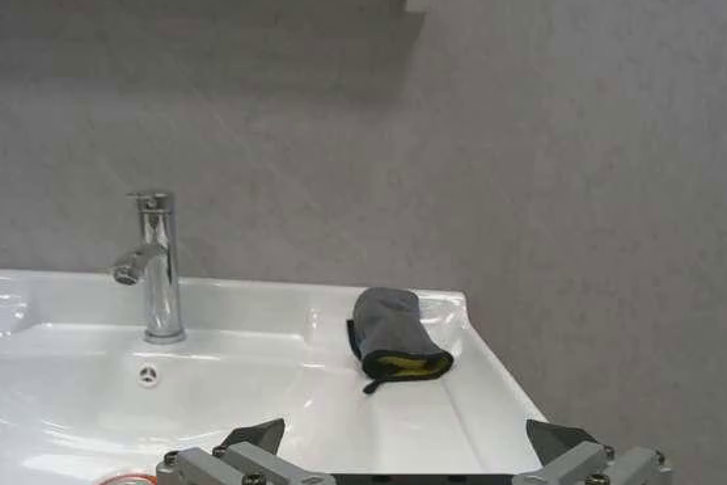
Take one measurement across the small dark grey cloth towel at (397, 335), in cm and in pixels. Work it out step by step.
Actual size ≈ 8.8 cm
Edge pixels: (355, 354), (422, 324)
Apparent size = √((422 - 355)² + (354 - 324)²) = 73 px
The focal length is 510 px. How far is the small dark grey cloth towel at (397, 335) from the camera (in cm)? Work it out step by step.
Depth = focal length · actual size / apparent size = 510 · 8.8 / 73 = 61.5 cm
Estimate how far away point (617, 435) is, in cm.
81.8
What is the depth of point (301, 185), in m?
0.68
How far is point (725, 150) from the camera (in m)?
0.70
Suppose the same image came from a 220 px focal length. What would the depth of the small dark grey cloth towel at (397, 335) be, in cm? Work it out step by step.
Depth = focal length · actual size / apparent size = 220 · 8.8 / 73 = 26.5 cm
